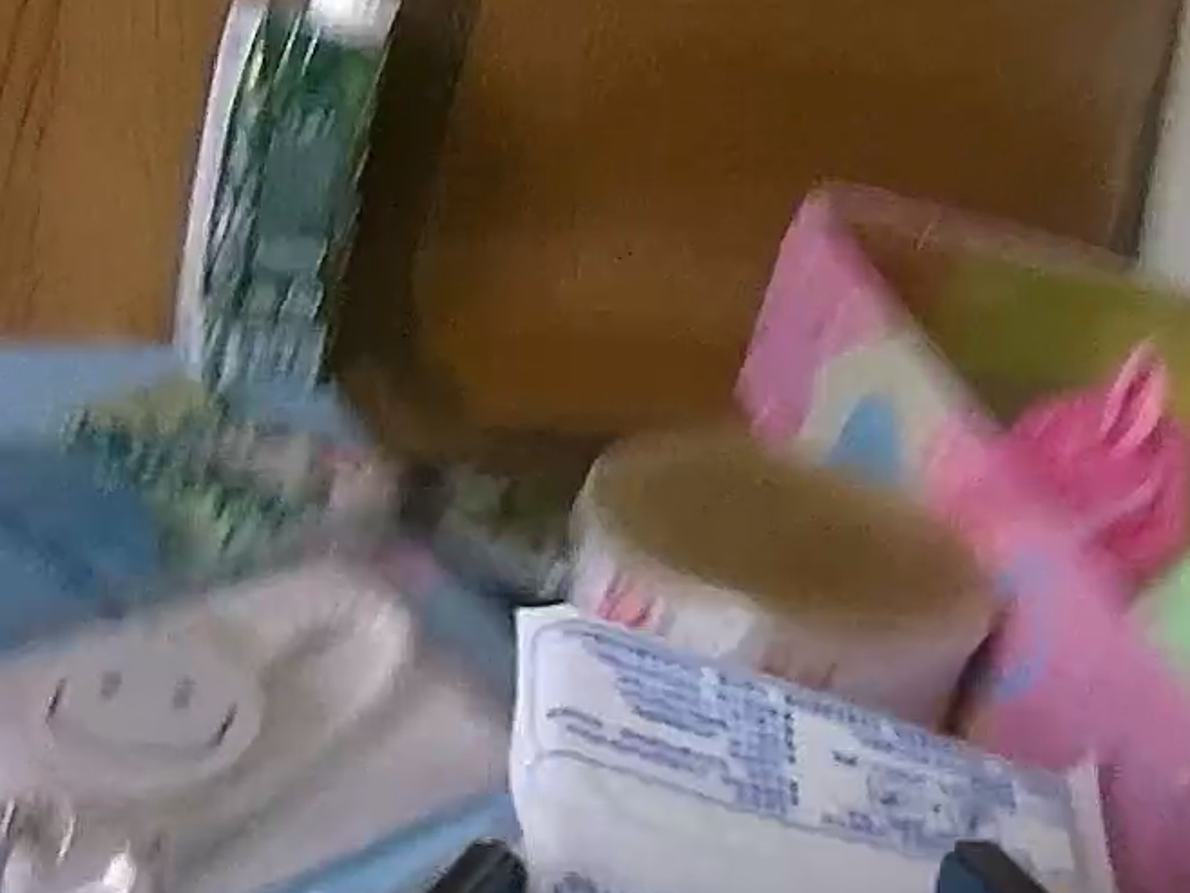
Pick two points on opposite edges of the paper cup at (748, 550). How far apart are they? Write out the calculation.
Actual size ≈ 7.9 cm
Edges: (582, 492), (986, 635)
Size in the image = √((986 − 582)² + (635 − 492)²) = 429 px
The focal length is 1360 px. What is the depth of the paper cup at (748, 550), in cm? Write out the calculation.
Depth = focal length × actual size ÷ size in the image = 1360 × 7.9 ÷ 429 = 25.0 cm
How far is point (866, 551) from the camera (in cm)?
26.0
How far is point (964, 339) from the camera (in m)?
0.486
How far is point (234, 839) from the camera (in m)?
0.214
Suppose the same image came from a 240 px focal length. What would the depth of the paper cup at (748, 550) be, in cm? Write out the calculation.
Depth = focal length × actual size ÷ size in the image = 240 × 7.9 ÷ 429 = 4.4 cm
